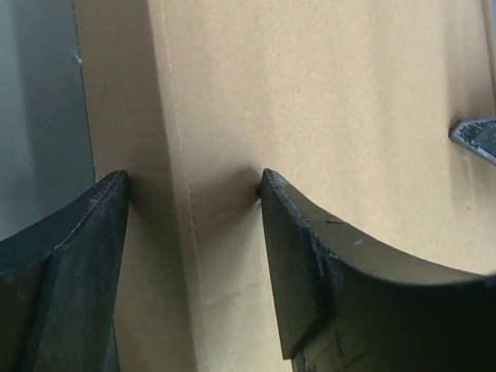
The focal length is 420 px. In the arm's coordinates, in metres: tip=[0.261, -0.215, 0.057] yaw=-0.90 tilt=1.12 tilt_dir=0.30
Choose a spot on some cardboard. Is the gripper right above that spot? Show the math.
Cardboard: pixel (252, 40)
Spot straight below the gripper: (193, 182)
Gap right in the picture ≈ 0.015 m
Gap up in the picture ≈ 0.052 m
Picture right, in the arm's axes = (cos(yaw), sin(yaw)) = (cos(-0.90), sin(-0.90)) = (0.622, -0.783)
Picture up, in the arm's axes = (-sin(yaw), cos(yaw)) = (0.783, 0.622)
Move = gap right × picture right + gap up × picture up = 0.015 × (0.622, -0.783) + 0.052 × (0.783, 0.622) = (0.050, 0.021) m
Target = tip + move = (0.261, -0.215) + (0.050, 0.021) = (0.311, -0.194) m
Length of the move = √(0.050² + 0.021²) = 0.054 m
Lined up (within 0.02 m)? 0.054 ≥ 0.02, so no
